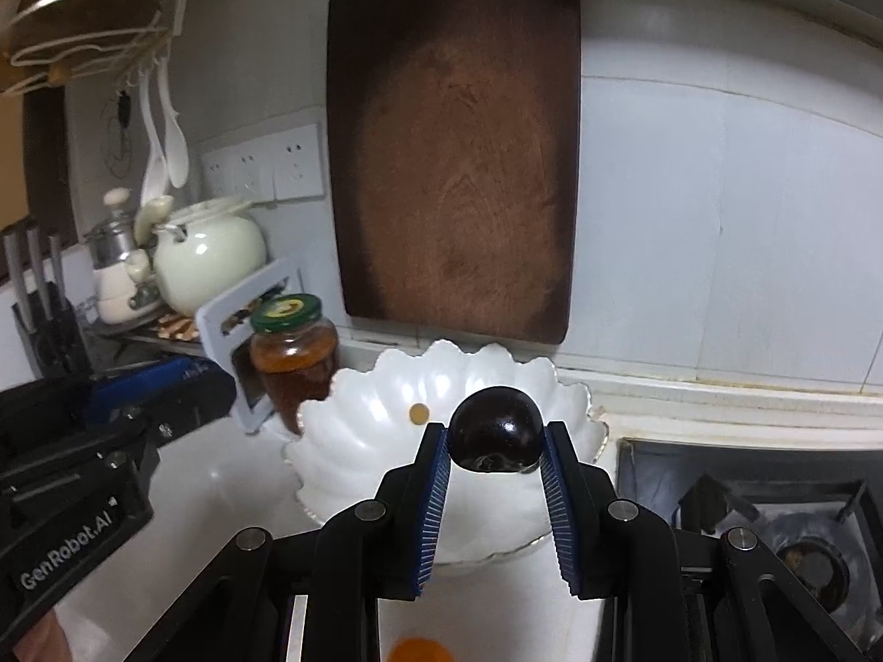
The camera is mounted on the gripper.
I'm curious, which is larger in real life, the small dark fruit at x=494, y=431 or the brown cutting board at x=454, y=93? The brown cutting board
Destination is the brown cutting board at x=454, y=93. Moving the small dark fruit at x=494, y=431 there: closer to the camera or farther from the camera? Farther
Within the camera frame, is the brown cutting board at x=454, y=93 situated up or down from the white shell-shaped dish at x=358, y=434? Up
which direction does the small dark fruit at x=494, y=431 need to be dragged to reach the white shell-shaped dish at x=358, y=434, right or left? Left
